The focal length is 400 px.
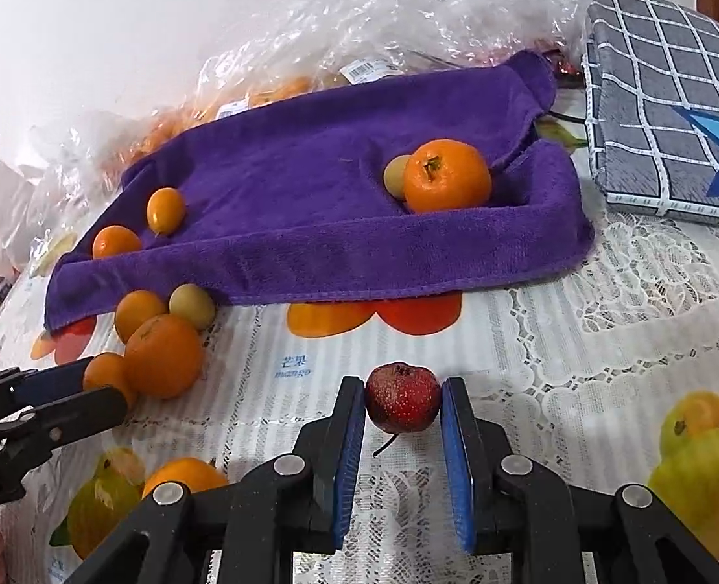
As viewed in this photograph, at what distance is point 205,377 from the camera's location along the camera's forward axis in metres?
0.180

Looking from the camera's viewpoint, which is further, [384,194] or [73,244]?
[73,244]

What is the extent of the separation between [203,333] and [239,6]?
41.4 centimetres

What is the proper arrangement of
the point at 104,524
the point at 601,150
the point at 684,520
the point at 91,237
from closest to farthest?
the point at 684,520 < the point at 104,524 < the point at 601,150 < the point at 91,237

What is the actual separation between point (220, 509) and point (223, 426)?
9.7 centimetres

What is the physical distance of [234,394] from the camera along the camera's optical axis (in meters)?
0.169

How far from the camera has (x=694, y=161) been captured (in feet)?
0.510

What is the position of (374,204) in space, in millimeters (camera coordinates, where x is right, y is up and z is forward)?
(8, 50, 227)

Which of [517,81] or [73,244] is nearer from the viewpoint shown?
[517,81]

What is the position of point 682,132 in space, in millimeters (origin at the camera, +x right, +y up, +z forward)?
(201, 102, 176)

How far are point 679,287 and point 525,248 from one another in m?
0.076

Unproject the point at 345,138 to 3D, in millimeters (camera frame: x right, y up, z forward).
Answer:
(-13, 123, 306)

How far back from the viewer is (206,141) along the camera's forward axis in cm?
36.1

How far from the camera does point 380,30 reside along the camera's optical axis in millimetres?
342

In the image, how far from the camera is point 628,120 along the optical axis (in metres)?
0.202

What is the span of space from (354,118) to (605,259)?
0.239 meters

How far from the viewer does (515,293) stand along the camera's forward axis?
162 millimetres

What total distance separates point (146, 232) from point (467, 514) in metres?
0.327

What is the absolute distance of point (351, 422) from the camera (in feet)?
0.311

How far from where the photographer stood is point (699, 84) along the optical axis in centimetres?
19.3

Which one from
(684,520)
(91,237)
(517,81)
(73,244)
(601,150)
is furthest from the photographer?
(73,244)

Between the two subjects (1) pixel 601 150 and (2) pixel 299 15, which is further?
(2) pixel 299 15

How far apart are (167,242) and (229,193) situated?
6.2 cm
